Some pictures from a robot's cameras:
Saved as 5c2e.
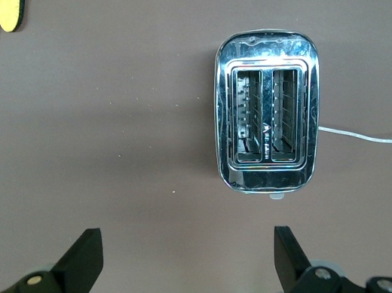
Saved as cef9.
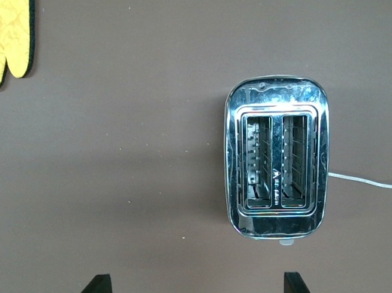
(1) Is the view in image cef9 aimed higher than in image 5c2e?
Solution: yes
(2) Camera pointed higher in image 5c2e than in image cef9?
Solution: no
